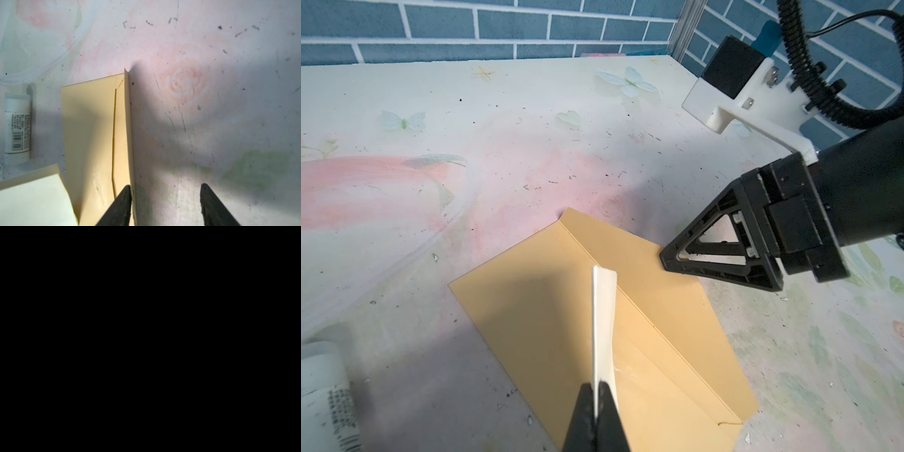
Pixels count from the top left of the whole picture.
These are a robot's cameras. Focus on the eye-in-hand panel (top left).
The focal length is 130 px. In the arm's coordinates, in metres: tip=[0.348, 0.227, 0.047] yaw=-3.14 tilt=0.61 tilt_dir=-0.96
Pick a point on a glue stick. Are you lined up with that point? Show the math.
Glue stick: pixel (17, 127)
Where the gripper would land if it went straight down: (175, 174)
Gap right in the picture ≈ -0.231 m
Gap up in the picture ≈ 0.041 m
Picture right, in the arm's axes = (cos(yaw), sin(yaw)) = (cos(-3.14), sin(-3.14)) = (-1.000, -0.002)
Picture up, in the arm's axes = (-sin(yaw), cos(yaw)) = (0.002, -1.000)
Move = gap right * picture right + gap up * picture up = -0.231 * (-1.000, -0.002) + 0.041 * (0.002, -1.000) = (0.231, -0.041) m
New position = tip + move = (0.348, 0.227) + (0.231, -0.041) = (0.579, 0.186) m
Length of the move = sqrt(0.231^2 + (-0.041)^2) = 0.235 m
Lined up (within 0.02 m)? 0.235 >= 0.02, so no
